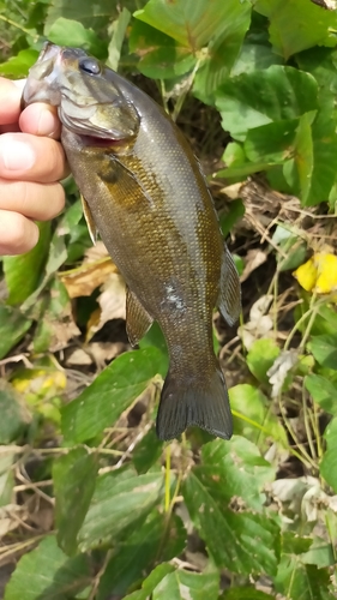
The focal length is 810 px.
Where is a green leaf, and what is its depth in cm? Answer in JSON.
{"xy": [110, 394], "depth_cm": 48.0}
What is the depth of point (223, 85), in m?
0.515
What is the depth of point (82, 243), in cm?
57.8
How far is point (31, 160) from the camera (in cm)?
39.6
